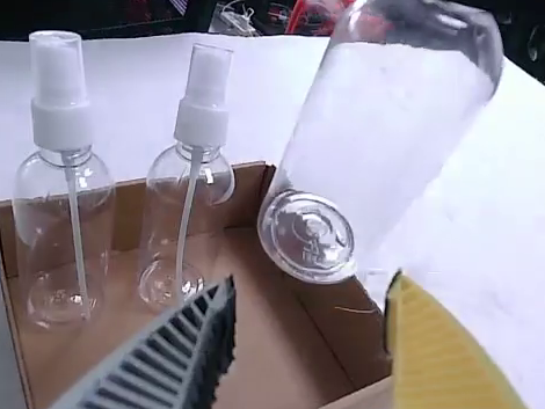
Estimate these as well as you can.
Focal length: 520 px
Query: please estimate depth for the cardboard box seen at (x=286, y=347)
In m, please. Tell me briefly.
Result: The cardboard box seen at (x=286, y=347) lies at roughly 0.347 meters from the camera.
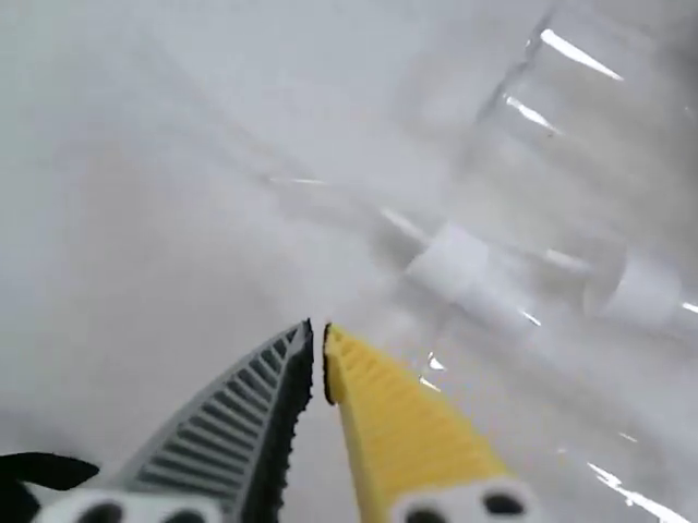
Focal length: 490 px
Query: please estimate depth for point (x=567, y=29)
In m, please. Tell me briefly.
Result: Point (x=567, y=29) lies at roughly 0.146 meters from the camera.
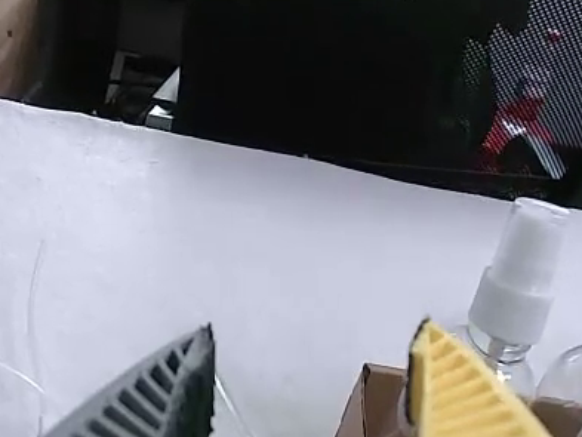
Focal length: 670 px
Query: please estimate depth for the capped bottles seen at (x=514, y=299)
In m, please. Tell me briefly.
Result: The capped bottles seen at (x=514, y=299) lies at roughly 0.233 meters from the camera.
